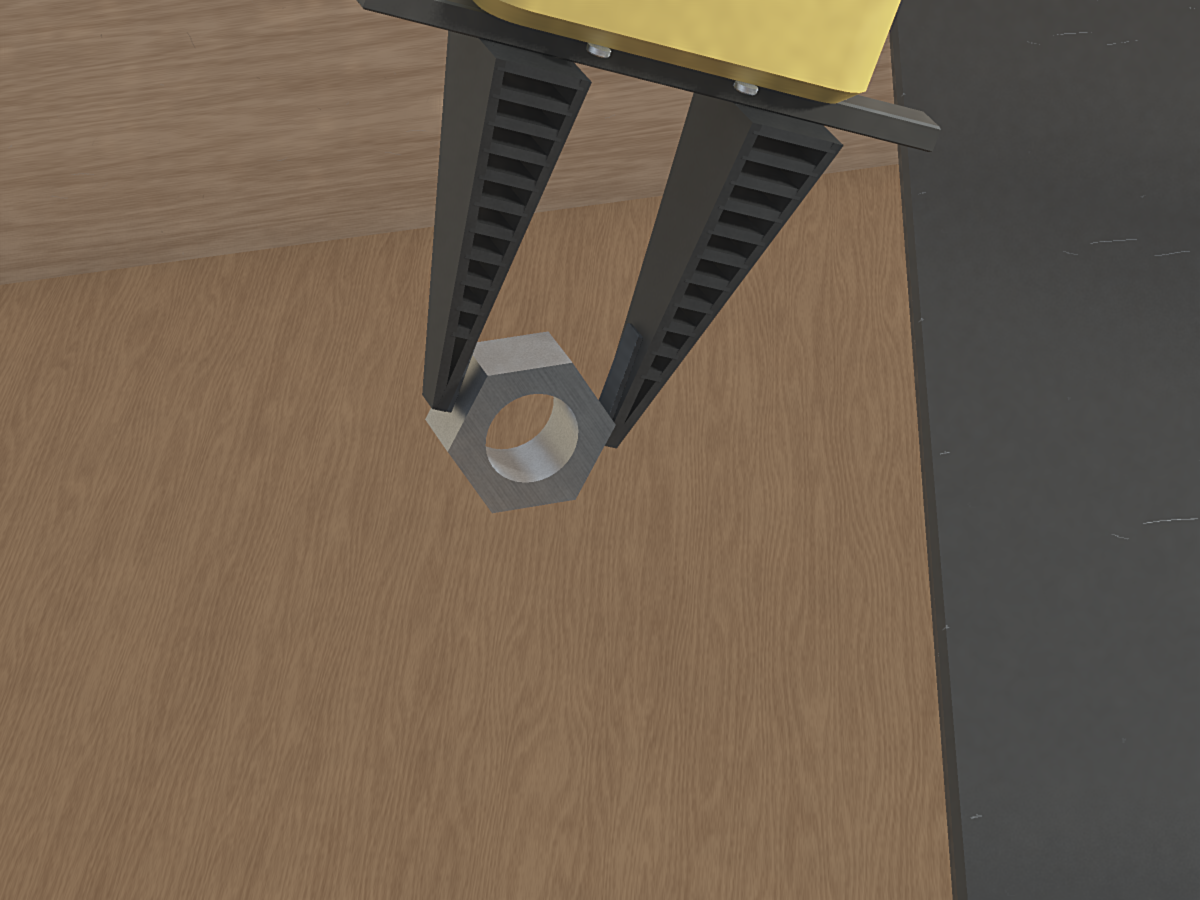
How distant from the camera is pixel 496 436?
2.98 meters

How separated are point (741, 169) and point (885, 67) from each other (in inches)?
99.08

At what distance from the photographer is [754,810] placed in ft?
8.03

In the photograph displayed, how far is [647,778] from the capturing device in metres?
2.49

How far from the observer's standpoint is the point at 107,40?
3274 millimetres

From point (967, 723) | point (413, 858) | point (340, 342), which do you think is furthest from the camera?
point (340, 342)

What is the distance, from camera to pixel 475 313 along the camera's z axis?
3.073 feet

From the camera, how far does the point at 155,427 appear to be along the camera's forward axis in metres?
3.03

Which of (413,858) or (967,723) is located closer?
(967,723)

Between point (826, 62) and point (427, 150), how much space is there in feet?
8.02

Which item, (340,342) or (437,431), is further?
(340,342)

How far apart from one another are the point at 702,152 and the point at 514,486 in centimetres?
8.1

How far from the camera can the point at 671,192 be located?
957 millimetres

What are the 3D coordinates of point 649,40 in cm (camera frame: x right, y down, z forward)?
(1.0, -8.3, 91.6)

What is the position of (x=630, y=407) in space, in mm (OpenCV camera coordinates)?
(6, -9, 960)

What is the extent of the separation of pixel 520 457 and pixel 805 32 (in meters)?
0.11

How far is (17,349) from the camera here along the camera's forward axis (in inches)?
125.49

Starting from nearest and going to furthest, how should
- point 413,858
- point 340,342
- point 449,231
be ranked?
point 449,231 < point 413,858 < point 340,342

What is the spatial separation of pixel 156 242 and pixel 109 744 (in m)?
0.83

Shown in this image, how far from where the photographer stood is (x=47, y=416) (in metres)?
3.06

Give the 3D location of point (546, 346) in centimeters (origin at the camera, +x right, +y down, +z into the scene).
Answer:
(-1.1, -2.2, 95.5)
